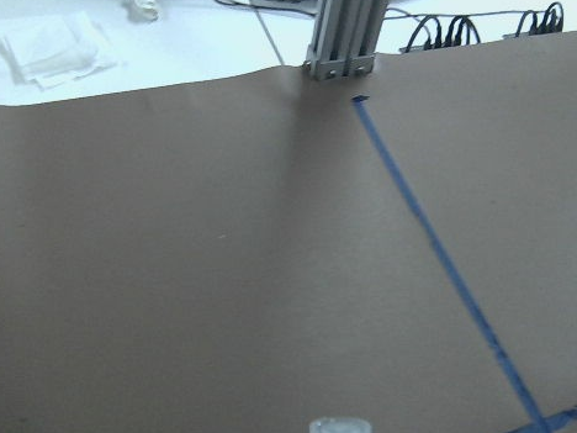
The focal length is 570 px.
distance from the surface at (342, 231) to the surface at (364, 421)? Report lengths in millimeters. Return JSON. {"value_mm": 150}
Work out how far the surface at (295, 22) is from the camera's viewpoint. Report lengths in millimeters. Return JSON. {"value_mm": 780}
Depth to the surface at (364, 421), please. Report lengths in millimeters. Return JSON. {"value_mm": 376}
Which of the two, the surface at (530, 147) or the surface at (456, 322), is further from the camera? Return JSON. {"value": "surface at (530, 147)"}
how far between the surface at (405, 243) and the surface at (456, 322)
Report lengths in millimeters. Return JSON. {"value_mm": 75}
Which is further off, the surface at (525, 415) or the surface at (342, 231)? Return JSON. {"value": "surface at (342, 231)"}
